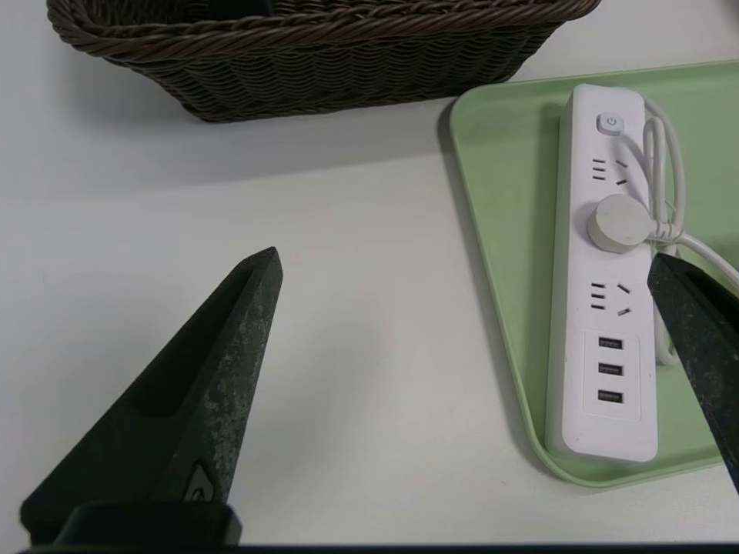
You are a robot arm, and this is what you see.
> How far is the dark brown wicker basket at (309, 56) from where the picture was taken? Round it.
28 cm.
